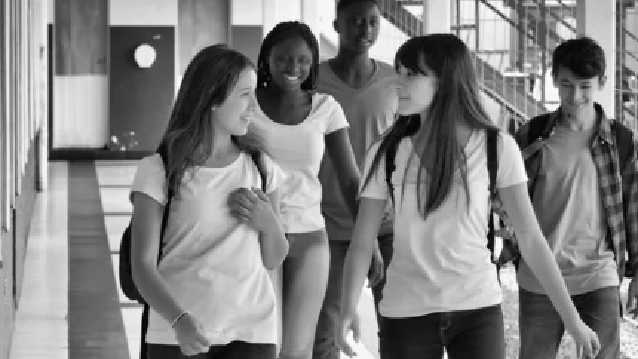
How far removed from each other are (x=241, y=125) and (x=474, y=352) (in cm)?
85

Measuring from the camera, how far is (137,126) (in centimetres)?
2187

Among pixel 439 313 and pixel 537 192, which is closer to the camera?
pixel 439 313

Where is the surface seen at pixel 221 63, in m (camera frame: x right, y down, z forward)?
(-0.25, -0.30, 3.59)

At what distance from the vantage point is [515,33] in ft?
69.9

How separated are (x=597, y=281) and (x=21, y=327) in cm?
459

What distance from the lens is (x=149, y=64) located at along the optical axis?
21.8 meters

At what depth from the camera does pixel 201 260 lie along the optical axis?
3519 mm

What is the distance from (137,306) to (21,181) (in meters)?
2.09

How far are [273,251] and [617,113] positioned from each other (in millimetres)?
3367

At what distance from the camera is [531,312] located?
497cm

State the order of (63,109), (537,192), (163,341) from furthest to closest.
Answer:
(63,109)
(537,192)
(163,341)

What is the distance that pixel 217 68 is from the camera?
3.58m

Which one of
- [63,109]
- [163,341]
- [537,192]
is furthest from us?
[63,109]

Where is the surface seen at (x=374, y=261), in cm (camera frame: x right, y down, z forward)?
(19, 28, 479)

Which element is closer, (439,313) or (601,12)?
(439,313)

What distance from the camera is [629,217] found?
502 cm

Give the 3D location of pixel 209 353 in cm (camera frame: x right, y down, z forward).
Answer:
(-27, 43, 348)

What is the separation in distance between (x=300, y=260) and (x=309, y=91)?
632mm

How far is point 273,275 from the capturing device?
5.05m

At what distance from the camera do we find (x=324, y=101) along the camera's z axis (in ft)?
17.0

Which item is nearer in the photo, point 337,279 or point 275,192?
point 275,192

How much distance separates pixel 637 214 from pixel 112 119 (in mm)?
17363
